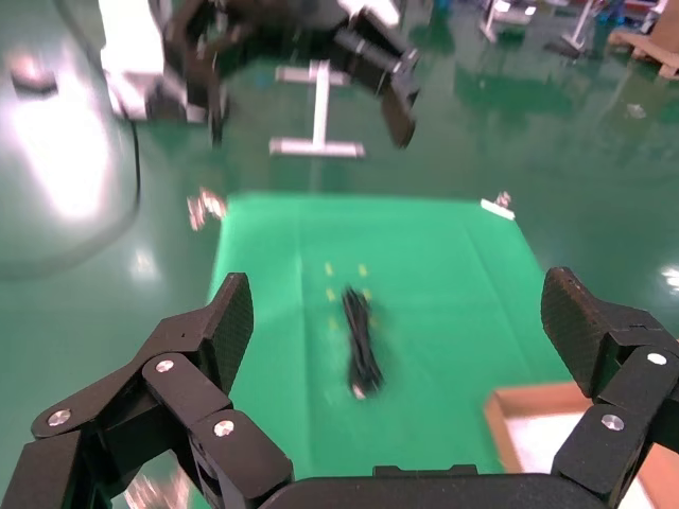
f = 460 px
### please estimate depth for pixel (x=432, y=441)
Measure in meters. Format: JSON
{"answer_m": 0.566}

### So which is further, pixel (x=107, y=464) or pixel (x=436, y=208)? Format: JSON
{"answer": "pixel (x=436, y=208)"}

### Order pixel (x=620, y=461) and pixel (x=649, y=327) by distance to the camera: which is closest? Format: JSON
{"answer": "pixel (x=620, y=461)"}

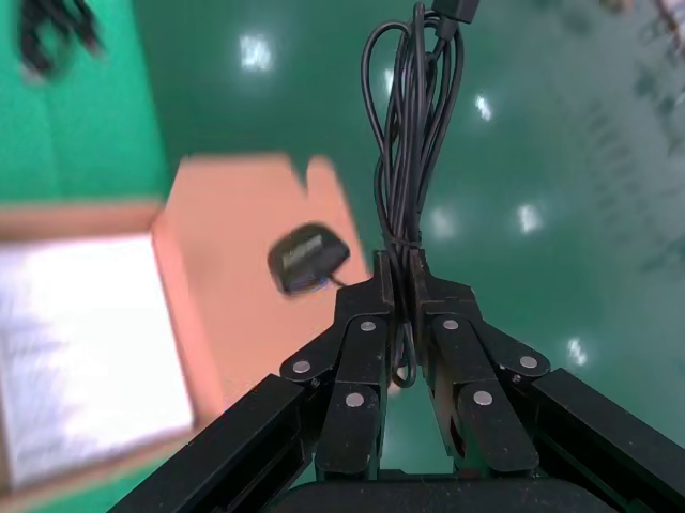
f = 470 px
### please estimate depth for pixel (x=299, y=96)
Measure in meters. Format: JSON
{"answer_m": 0.722}

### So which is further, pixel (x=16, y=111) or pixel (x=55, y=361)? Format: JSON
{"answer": "pixel (x=16, y=111)"}

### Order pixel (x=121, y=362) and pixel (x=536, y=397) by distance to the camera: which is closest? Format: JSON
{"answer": "pixel (x=536, y=397)"}

